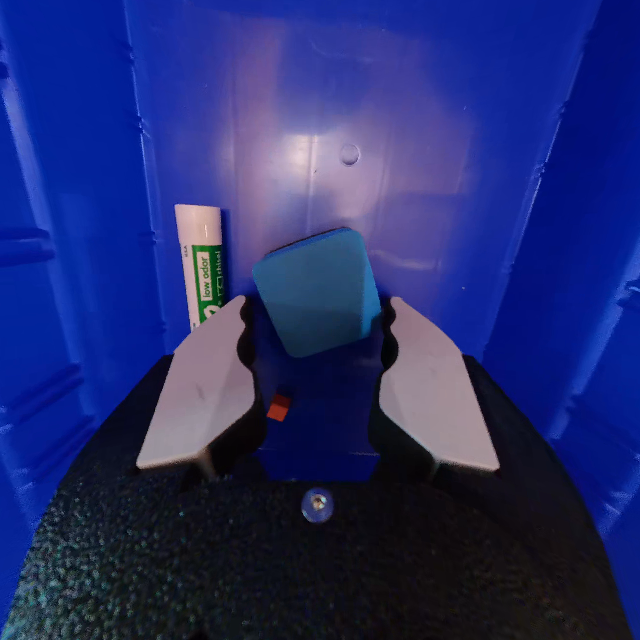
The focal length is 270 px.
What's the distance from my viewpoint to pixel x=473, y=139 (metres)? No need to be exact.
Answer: 0.12
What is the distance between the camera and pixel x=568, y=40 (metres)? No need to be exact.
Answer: 0.11
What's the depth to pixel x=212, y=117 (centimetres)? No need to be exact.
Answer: 12
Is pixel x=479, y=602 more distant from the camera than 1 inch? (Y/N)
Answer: Y
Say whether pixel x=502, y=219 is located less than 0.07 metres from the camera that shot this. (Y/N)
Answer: N
